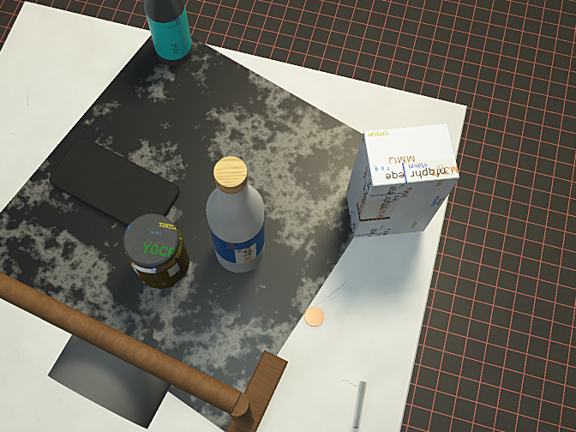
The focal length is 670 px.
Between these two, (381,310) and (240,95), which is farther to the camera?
(240,95)

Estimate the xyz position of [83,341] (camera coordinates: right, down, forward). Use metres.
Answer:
(-0.171, 0.105, 0.557)

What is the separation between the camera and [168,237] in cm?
72.2

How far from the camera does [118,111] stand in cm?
88.1

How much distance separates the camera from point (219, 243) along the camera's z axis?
2.369 ft

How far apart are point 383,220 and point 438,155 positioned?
120 mm

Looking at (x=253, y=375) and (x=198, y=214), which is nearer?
(x=253, y=375)

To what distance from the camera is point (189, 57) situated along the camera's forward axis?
0.911 meters

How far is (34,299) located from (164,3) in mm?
413

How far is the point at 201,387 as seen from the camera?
51.9 cm

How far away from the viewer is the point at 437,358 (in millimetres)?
1482

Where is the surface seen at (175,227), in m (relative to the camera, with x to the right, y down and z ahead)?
(-0.123, 0.013, 0.728)

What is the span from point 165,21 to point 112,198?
0.742 ft

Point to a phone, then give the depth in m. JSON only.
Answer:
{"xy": [112, 183], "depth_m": 0.837}

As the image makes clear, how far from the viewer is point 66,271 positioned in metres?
0.804

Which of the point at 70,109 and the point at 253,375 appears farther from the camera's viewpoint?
the point at 70,109

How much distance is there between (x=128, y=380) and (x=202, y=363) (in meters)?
0.230

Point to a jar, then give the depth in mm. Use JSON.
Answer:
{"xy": [156, 250], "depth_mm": 717}

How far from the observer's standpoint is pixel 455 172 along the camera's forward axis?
0.683 metres
